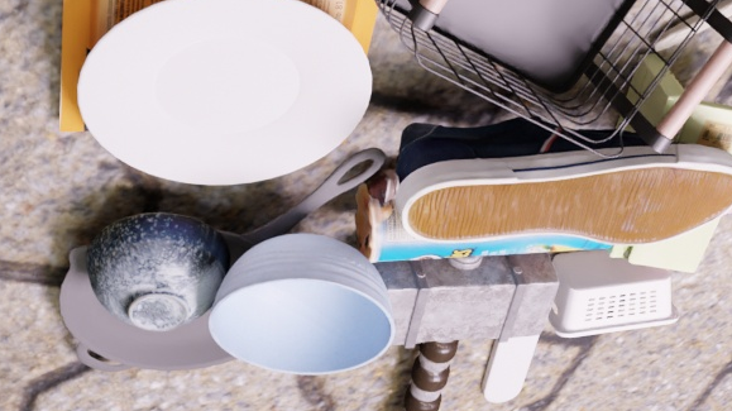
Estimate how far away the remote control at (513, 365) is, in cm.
122.0
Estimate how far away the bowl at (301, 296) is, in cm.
96.0
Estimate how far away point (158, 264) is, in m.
0.911
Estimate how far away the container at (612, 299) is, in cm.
113.4
